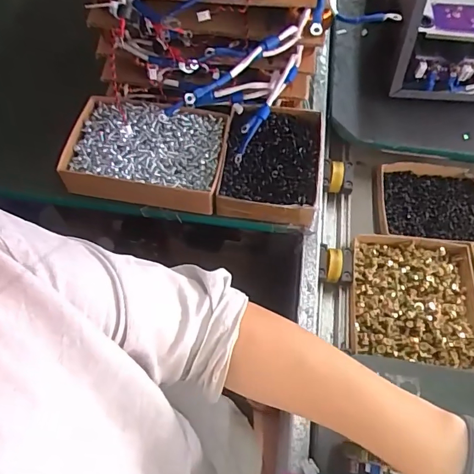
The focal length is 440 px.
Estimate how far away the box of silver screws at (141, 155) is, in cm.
61.8
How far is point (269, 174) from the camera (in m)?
0.588
